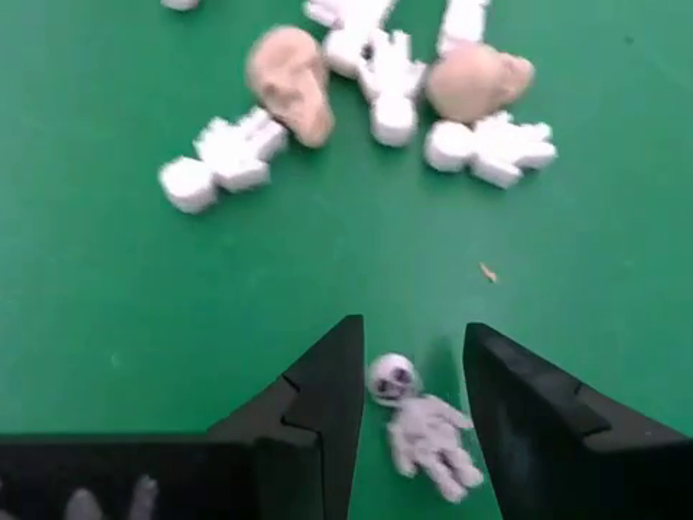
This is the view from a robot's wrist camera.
Depth to the spot at (334, 116), please. (in centimetres) Answer in JSON. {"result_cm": 13.8}
How far is the spot at (413, 191) from the spot at (288, 181)? (in centimetres) Answer in JSON. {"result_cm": 3.5}
Estimate the camera's range to the tiny white skeleton seen at (422, 423). (in centimetres) Answer in JSON. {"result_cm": 10.7}
If I'm looking through this camera, how far away is the spot at (116, 246)? (in centimetres) Answer in JSON. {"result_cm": 12.1}
Let me know how far beyond the spot at (127, 301) the spot at (674, 129) sits along the viewing direction. (in centimetres) Answer in JSON. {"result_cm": 2.3}
